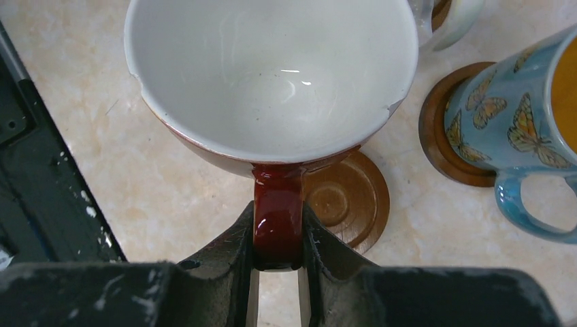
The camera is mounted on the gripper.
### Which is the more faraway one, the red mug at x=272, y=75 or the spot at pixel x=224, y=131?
the red mug at x=272, y=75

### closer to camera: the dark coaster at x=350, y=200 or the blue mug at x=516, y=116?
the blue mug

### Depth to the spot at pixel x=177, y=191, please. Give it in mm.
284mm

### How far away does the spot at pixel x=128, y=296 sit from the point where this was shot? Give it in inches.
1.2in

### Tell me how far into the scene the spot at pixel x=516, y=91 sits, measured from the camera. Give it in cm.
16.4cm

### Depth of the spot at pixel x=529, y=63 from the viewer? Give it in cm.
16.0cm

